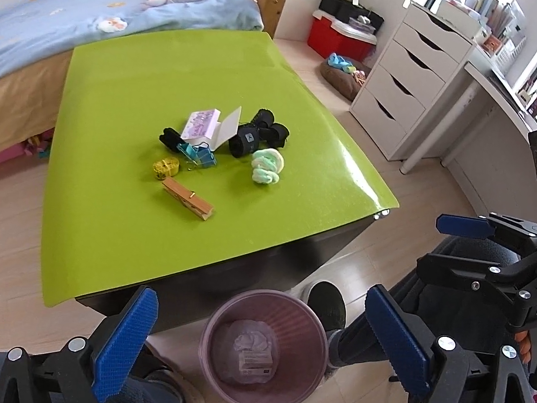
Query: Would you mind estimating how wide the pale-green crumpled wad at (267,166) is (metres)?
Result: 0.037 metres
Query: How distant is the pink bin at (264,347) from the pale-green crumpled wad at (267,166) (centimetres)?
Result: 42.2 centimetres
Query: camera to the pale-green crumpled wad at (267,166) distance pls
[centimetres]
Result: 28.1 centimetres
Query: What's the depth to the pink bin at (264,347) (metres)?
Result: 0.524 metres
